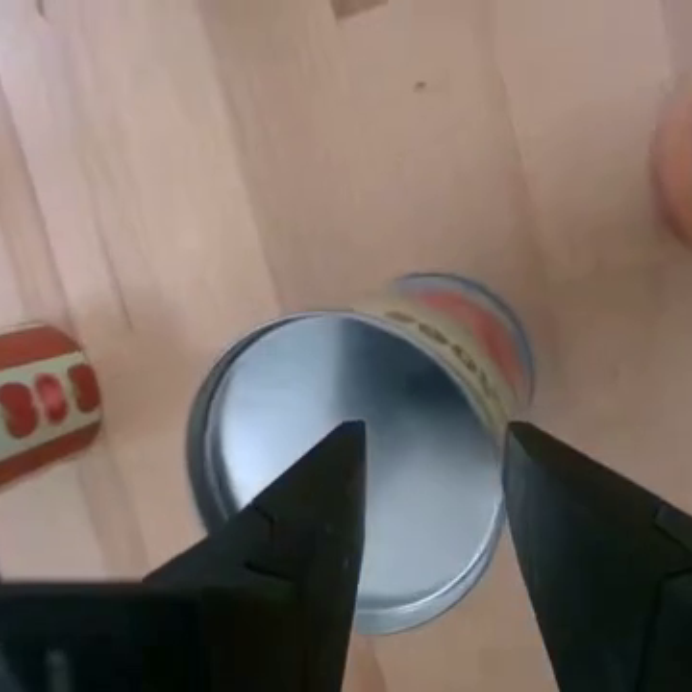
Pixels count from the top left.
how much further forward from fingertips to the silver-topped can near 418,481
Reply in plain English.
Along the gripper's pointing direction, the silver-topped can near 418,481 lies ahead of the fingertips by 0.6 centimetres.

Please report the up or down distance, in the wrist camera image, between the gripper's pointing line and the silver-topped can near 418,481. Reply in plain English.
Seen from the wrist camera, the silver-topped can near 418,481 sits off the gripper axis vertically, at 1.0 centimetres down.

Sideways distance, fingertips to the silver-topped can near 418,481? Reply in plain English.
To line the gripper up with the silver-topped can near 418,481, it needs to move 0.5 centimetres left.

